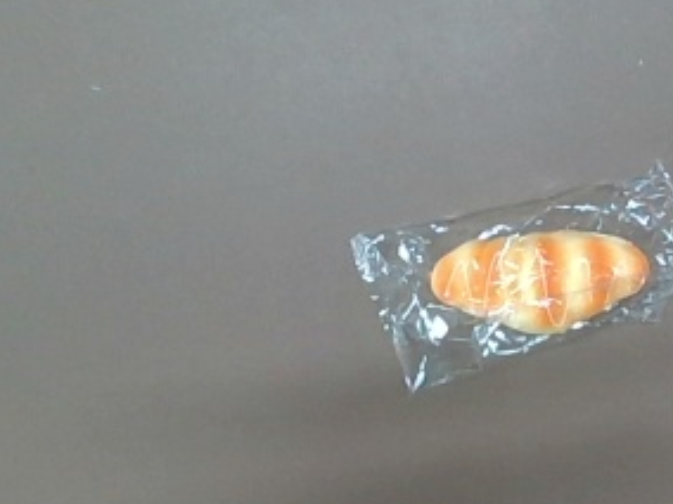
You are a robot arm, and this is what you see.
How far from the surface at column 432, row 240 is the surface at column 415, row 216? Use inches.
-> 0.7 inches
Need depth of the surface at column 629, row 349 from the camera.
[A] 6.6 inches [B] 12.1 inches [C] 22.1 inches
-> C
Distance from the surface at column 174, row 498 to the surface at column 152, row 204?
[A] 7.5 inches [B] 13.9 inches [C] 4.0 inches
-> A
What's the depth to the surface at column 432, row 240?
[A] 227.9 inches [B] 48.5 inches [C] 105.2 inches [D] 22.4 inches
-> D
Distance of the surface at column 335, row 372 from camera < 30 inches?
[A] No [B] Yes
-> B
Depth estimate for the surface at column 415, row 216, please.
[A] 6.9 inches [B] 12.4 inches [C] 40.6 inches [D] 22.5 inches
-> D
